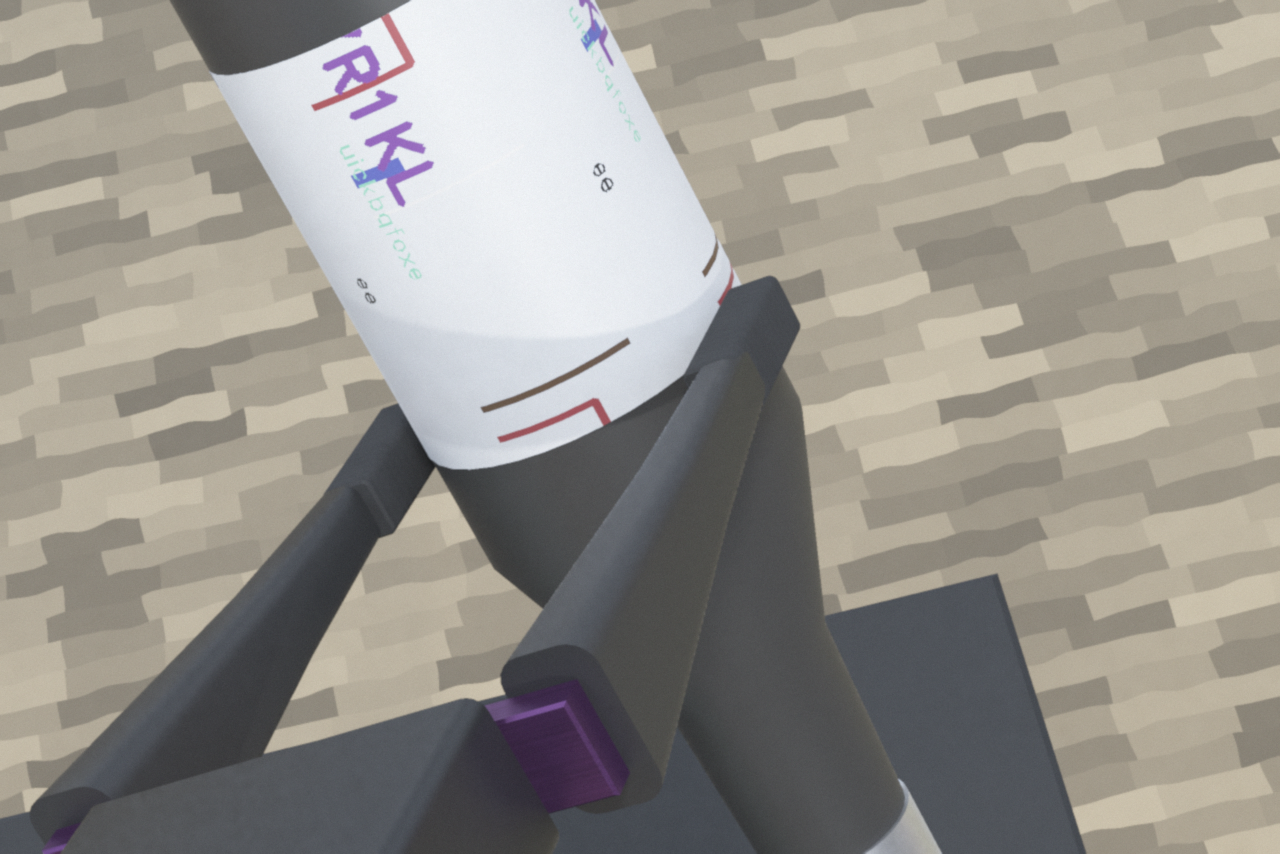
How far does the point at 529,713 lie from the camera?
40.7cm

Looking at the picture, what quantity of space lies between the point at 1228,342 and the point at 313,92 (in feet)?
4.344

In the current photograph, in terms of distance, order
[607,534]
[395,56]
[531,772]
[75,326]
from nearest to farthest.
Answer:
[531,772], [607,534], [395,56], [75,326]

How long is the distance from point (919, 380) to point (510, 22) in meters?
1.288

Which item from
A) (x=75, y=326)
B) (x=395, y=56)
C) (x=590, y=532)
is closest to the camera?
(x=395, y=56)

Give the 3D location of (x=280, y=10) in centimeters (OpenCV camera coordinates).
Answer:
(-5.5, -6.3, 48.0)

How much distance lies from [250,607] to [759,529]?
0.288 feet

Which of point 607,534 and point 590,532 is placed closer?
point 607,534

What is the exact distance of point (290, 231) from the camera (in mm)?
1856

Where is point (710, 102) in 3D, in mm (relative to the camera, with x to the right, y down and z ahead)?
(42, -192, 1872)

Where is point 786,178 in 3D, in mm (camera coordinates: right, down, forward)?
(85, -145, 1839)

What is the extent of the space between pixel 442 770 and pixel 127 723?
0.081 meters

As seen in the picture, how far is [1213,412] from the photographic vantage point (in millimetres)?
1734

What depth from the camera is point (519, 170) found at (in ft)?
1.610

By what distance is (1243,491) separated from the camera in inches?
67.24

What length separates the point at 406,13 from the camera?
48.0 centimetres

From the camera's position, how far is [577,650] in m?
0.407

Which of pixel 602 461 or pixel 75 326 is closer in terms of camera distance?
pixel 602 461

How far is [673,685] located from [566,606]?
19 millimetres

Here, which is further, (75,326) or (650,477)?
(75,326)

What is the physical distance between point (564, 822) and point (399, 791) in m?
0.380

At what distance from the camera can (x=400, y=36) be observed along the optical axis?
481 mm

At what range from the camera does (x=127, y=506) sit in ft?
5.822
